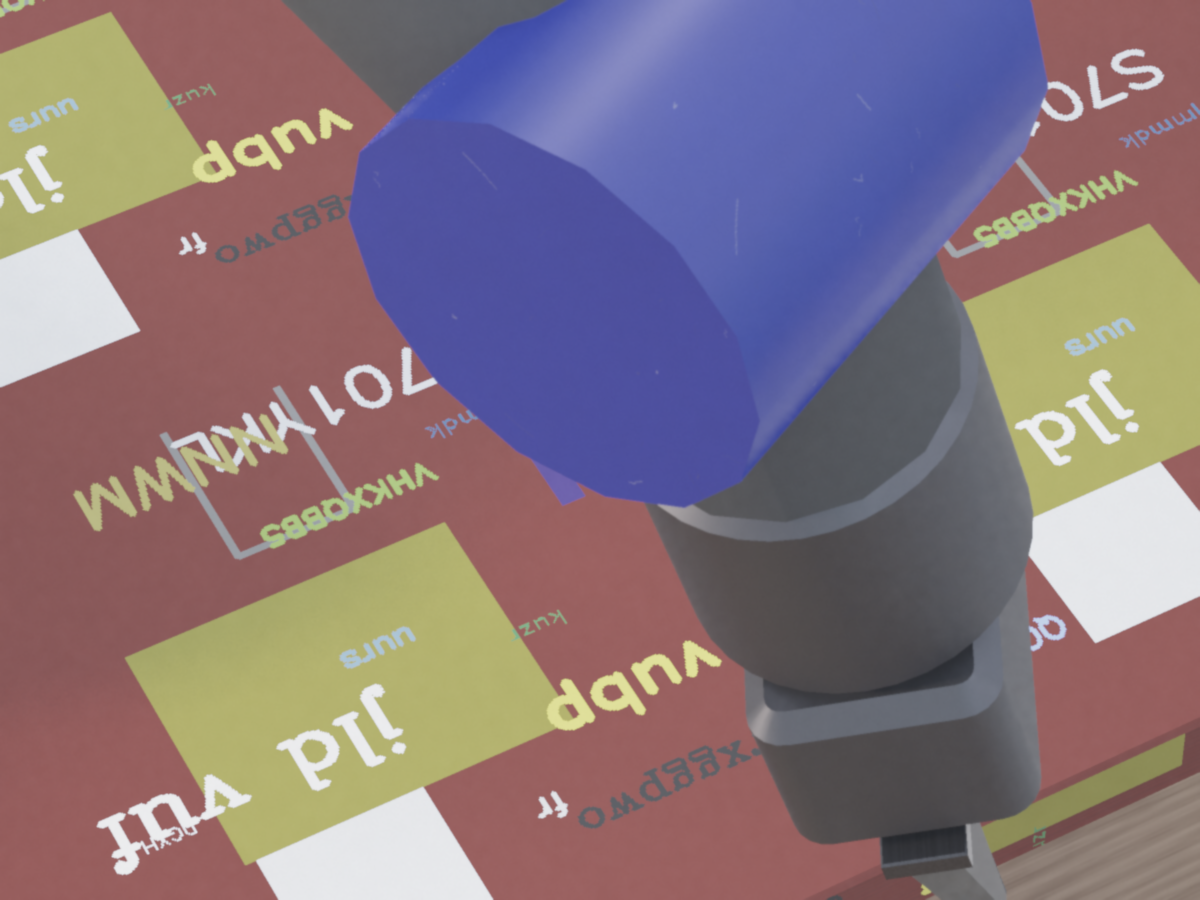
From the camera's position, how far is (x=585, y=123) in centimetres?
77.4

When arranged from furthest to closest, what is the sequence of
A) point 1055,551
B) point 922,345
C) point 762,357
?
point 1055,551 > point 922,345 > point 762,357

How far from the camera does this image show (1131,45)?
163.9 cm

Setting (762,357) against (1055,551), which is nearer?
(762,357)

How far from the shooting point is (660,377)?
795mm

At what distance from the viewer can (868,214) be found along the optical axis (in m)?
0.80

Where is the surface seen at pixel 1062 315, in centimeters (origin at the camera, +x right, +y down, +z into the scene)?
(15.6, -4.5, 155.9)

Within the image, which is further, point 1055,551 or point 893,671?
point 1055,551

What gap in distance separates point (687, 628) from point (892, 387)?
0.64 meters

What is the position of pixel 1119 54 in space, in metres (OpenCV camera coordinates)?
(0.184, -0.140, 1.637)

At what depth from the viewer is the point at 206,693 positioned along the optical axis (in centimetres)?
146.8

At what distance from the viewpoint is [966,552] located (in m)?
0.89

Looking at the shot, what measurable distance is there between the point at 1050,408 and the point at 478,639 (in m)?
0.21

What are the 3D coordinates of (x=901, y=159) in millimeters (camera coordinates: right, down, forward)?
(52, -50, 800)

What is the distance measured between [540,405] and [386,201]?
0.05 metres

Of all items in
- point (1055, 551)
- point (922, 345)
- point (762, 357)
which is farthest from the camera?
point (1055, 551)

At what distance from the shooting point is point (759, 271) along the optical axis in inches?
30.60

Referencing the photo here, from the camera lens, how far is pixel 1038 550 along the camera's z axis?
4.905ft

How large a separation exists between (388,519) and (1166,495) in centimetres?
25.4

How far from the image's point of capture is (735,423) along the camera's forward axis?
0.79 m

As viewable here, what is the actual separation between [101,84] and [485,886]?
0.37m

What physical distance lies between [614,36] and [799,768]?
193 millimetres
